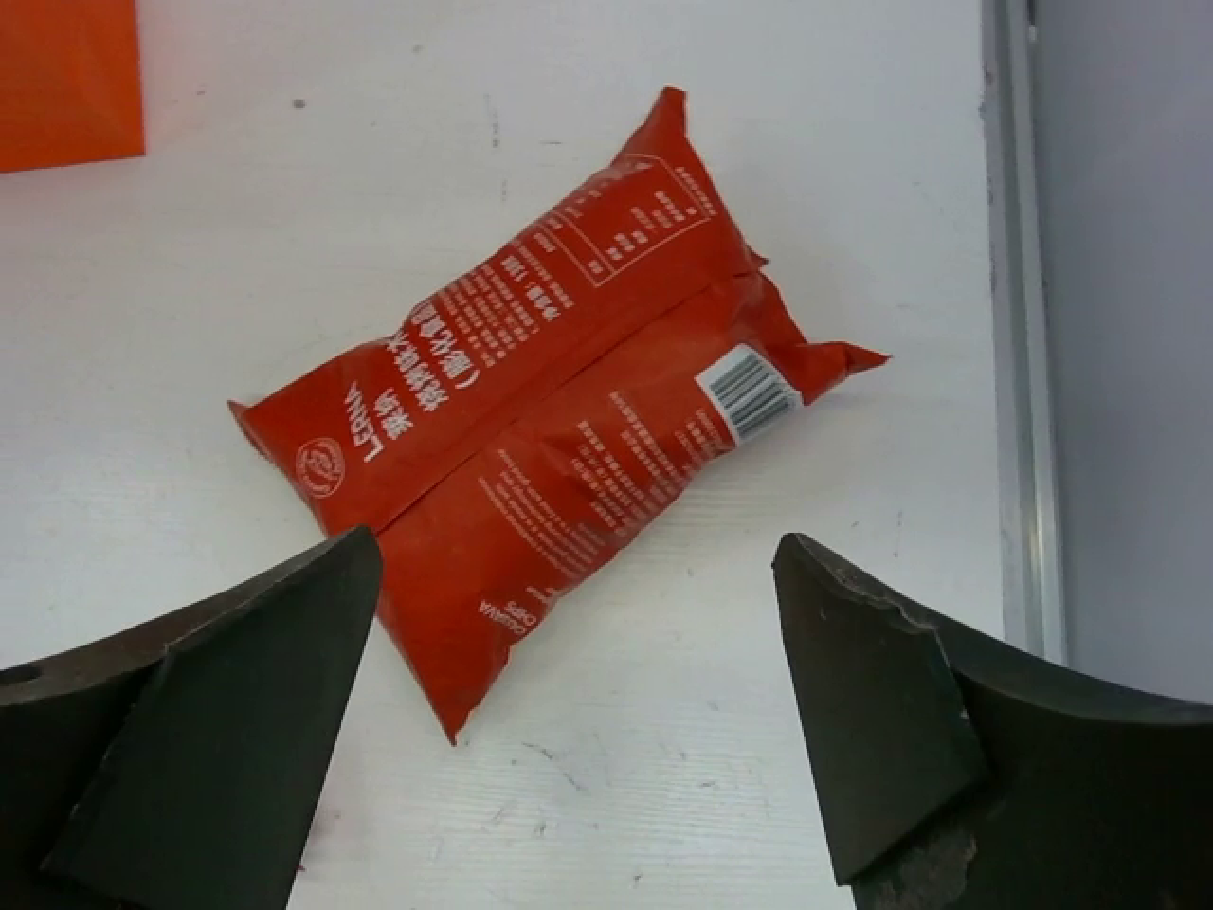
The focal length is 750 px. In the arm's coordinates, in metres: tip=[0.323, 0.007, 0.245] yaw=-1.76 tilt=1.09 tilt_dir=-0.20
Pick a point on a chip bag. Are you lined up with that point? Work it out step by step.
Chip bag: pixel (550, 418)
Spot straight below the gripper: (592, 590)
Error right in the image ~ -0.016 m
Error up in the image ~ 0.062 m
Image right, in the arm's axes = (cos(yaw), sin(yaw)) = (cos(-1.76), sin(-1.76)) = (-0.188, -0.982)
Image up, in the arm's axes = (-sin(yaw), cos(yaw)) = (0.982, -0.188)
Move = error right * image right + error up * image up = -0.016 * (-0.188, -0.982) + 0.062 * (0.982, -0.188) = (0.064, 0.004) m
New position = tip + move = (0.323, 0.007) + (0.064, 0.004) = (0.387, 0.011) m
Distance to move = sqrt(0.064**2 + 0.004**2) = 0.064 m
Lined up (within 0.02 m)? 0.064 >= 0.02, so no
